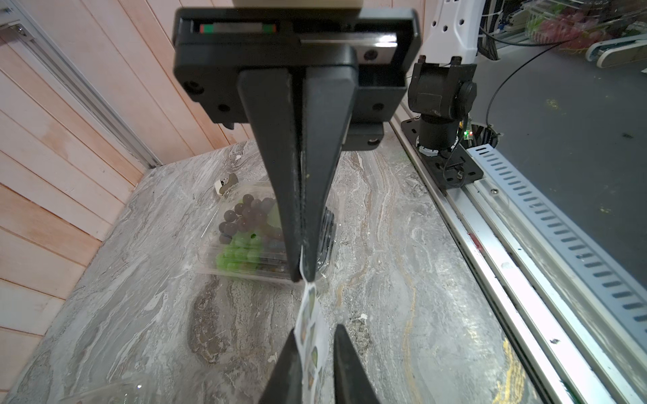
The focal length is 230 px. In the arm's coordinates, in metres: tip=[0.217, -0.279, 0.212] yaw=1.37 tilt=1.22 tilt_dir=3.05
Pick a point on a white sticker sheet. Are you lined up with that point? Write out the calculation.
White sticker sheet: at (308, 314)
Where the gripper would land if it went straight down: (318, 334)
Error right in the image: about 0.002 m
Error up in the image: about 0.002 m
Image right, in the arm's axes = (cos(yaw), sin(yaw)) = (cos(1.37), sin(1.37)) = (0.199, 0.980)
Image up, in the arm's axes = (-sin(yaw), cos(yaw)) = (-0.980, 0.199)
Move = error right * image right + error up * image up = 0.002 * (0.199, 0.980) + 0.002 * (-0.980, 0.199) = (-0.002, 0.002) m
Goal = tip + move = (0.217, -0.279) + (-0.002, 0.002) = (0.215, -0.277) m
Length of the move = sqrt((-0.002)^2 + 0.002^2) = 0.003 m
Lined up (within 0.02 m)? 0.003 < 0.02, so yes
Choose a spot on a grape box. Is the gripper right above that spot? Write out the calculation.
Grape box: at (245, 238)
Where the gripper would land if it went straight down: (318, 334)
Error right in the image: about -0.145 m
Error up in the image: about 0.160 m
Image right, in the arm's axes = (cos(yaw), sin(yaw)) = (cos(1.37), sin(1.37)) = (0.199, 0.980)
Image up, in the arm's axes = (-sin(yaw), cos(yaw)) = (-0.980, 0.199)
Move = error right * image right + error up * image up = -0.145 * (0.199, 0.980) + 0.160 * (-0.980, 0.199) = (-0.186, -0.110) m
Goal = tip + move = (0.217, -0.279) + (-0.186, -0.110) = (0.031, -0.389) m
Length of the move = sqrt((-0.186)^2 + (-0.110)^2) = 0.216 m
Lined up (within 0.02 m)? 0.216 >= 0.02, so no
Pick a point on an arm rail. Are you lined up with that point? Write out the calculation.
Arm rail: at (489, 216)
Where the gripper would land if it went straight down: (318, 334)
Error right in the image: about 0.191 m
Error up in the image: about 0.175 m
Image right, in the arm's axes = (cos(yaw), sin(yaw)) = (cos(1.37), sin(1.37)) = (0.199, 0.980)
Image up, in the arm's axes = (-sin(yaw), cos(yaw)) = (-0.980, 0.199)
Move = error right * image right + error up * image up = 0.191 * (0.199, 0.980) + 0.175 * (-0.980, 0.199) = (-0.133, 0.222) m
Goal = tip + move = (0.217, -0.279) + (-0.133, 0.222) = (0.084, -0.057) m
Length of the move = sqrt((-0.133)^2 + 0.222^2) = 0.259 m
Lined up (within 0.02 m)? 0.259 >= 0.02, so no
